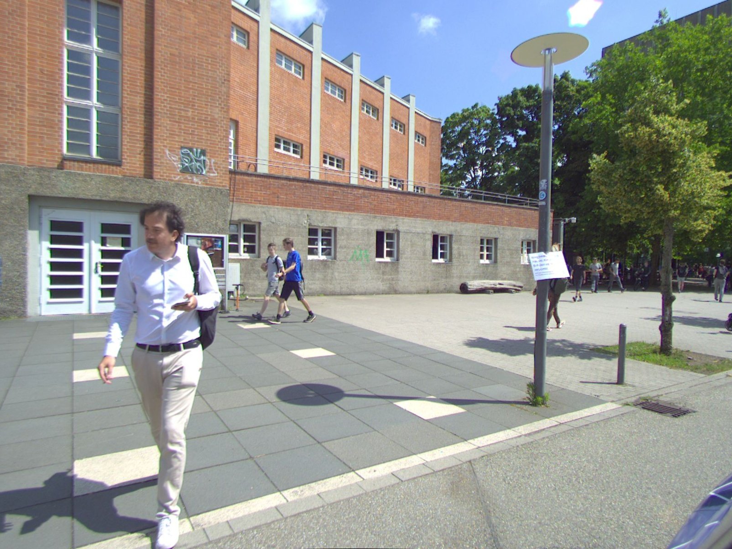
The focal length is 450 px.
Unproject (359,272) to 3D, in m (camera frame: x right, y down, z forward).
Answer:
(-0.24, -0.06, 17.41)

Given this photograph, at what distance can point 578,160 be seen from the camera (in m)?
35.5

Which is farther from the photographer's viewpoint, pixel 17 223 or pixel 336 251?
pixel 336 251

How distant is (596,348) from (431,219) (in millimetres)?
11615

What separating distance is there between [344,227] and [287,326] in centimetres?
793

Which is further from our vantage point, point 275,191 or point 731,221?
point 731,221

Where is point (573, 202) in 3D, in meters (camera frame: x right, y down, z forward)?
(16.62, -5.54, 36.68)

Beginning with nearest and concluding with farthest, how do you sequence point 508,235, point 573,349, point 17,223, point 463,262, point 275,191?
point 573,349 < point 17,223 < point 275,191 < point 463,262 < point 508,235

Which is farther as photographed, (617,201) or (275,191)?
(275,191)

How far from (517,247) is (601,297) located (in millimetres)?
4294

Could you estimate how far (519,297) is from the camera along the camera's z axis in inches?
753

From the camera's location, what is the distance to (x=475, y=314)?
41.7 ft

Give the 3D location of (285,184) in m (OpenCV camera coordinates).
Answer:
(-2.77, -3.01, 15.65)

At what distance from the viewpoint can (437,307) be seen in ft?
46.1

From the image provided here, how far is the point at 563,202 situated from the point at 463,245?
662 inches

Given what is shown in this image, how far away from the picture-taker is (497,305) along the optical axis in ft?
49.8

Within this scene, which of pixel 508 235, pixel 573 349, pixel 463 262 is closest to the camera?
pixel 573 349

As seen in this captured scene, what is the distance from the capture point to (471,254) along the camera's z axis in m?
20.7

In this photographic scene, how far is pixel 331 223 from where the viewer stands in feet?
54.6

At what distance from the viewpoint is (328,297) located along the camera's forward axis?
16.0m

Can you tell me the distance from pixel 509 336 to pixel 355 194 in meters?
9.52

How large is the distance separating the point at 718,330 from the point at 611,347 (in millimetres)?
4664

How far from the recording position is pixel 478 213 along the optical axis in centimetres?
2089
